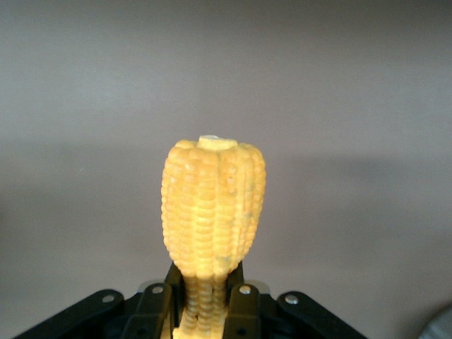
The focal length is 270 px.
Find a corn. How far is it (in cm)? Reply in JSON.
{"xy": [214, 176], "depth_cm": 11.2}
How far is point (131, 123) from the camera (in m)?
0.398
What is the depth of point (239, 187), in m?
0.114
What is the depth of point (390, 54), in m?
0.359
